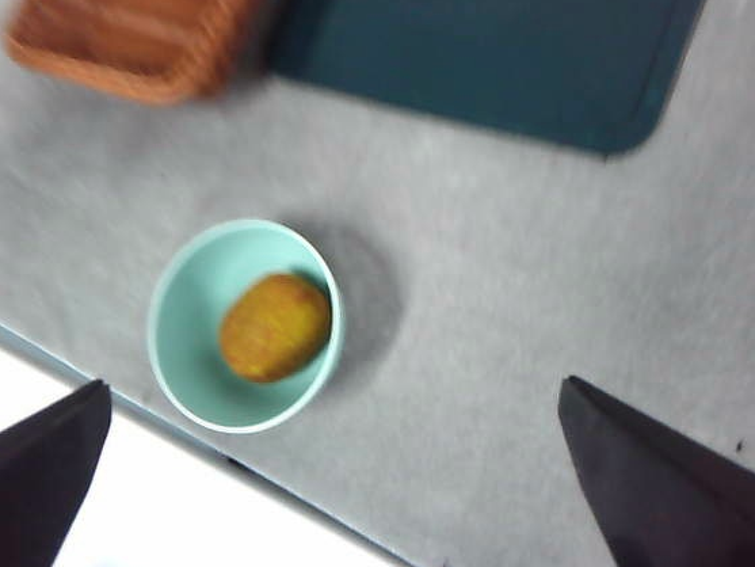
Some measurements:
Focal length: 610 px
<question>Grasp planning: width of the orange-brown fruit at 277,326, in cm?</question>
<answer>About 6.8 centimetres.</answer>
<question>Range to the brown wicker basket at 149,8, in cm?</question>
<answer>That's 48.6 centimetres.</answer>
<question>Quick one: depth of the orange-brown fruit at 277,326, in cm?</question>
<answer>It's about 34.9 centimetres away.</answer>
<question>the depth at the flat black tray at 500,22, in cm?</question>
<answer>Maybe 39.0 centimetres.</answer>
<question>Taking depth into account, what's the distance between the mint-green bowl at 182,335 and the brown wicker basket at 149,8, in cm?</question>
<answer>Close to 27.2 centimetres.</answer>
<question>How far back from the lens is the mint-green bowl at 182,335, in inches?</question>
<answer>About 14.8 inches.</answer>
